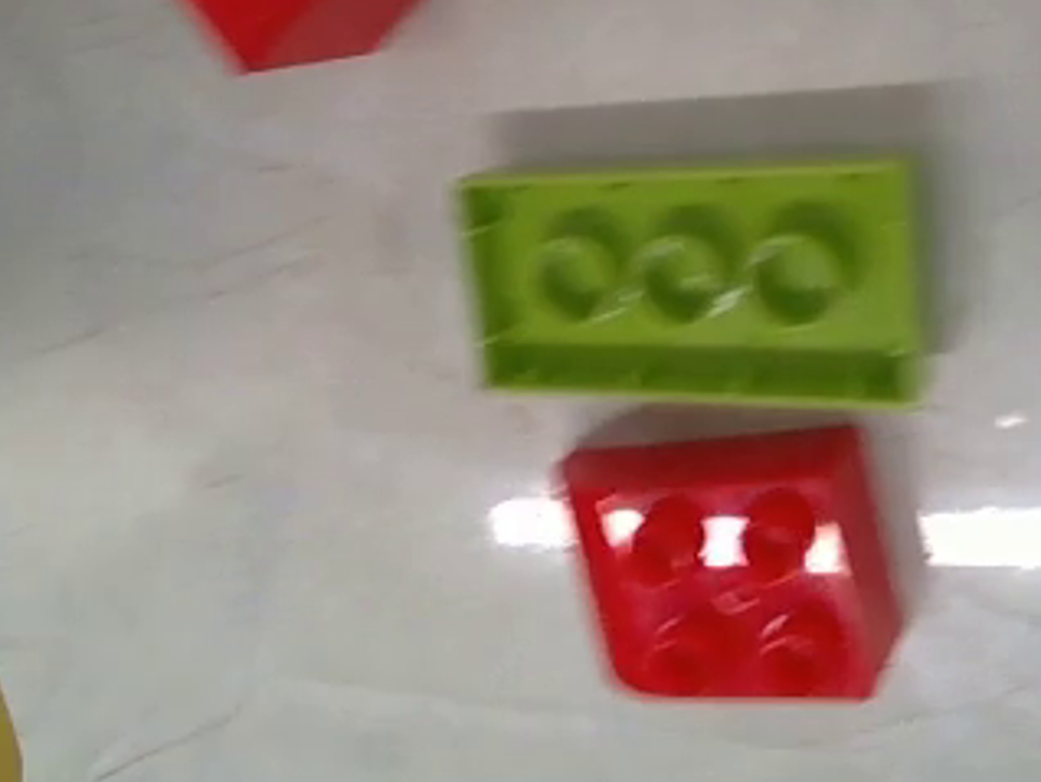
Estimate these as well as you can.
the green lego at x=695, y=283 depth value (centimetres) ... 17.5
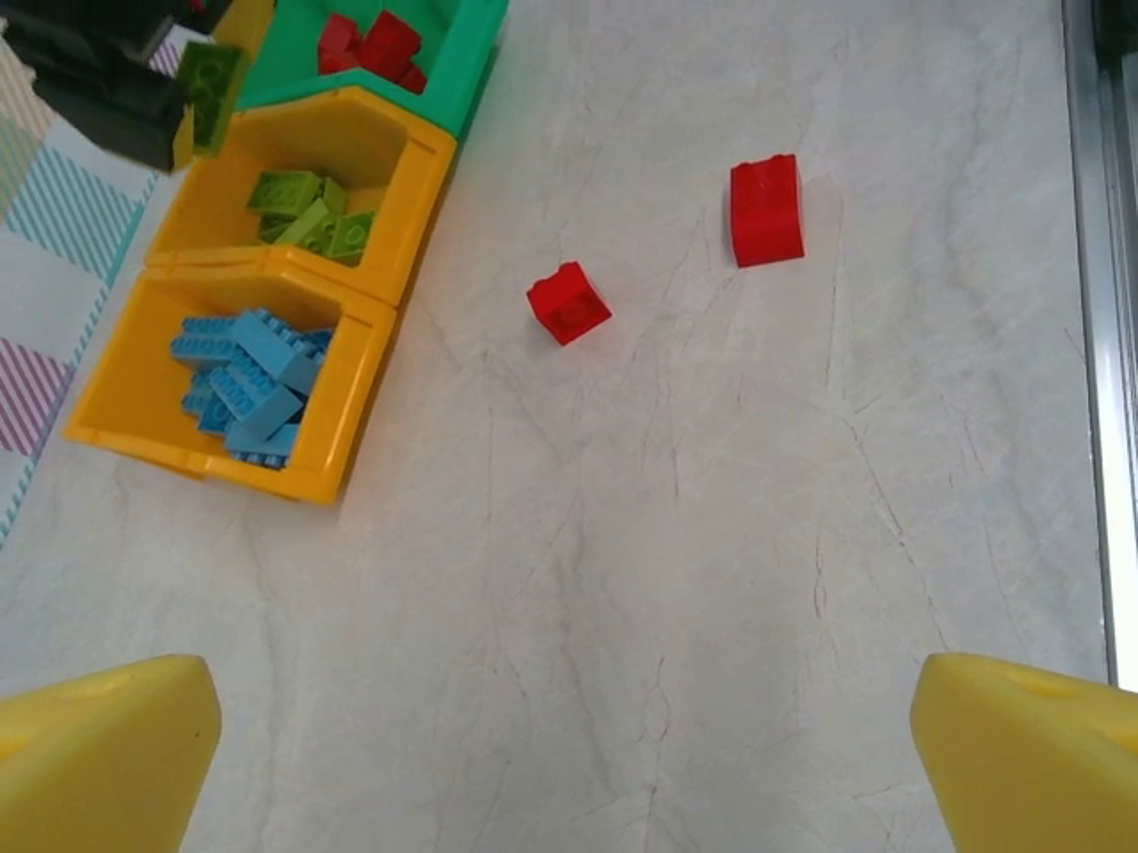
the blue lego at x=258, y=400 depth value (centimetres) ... 39.2
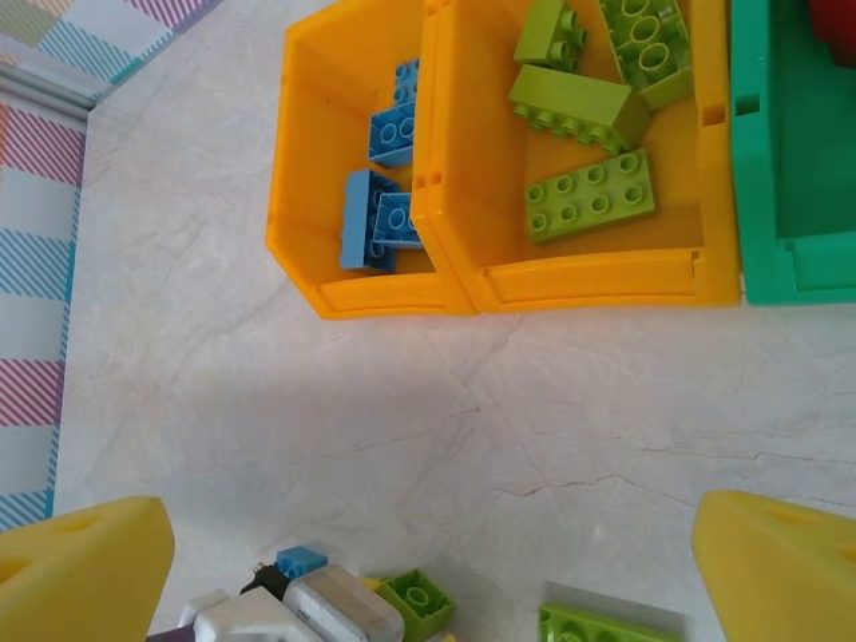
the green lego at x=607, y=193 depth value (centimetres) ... 25.8
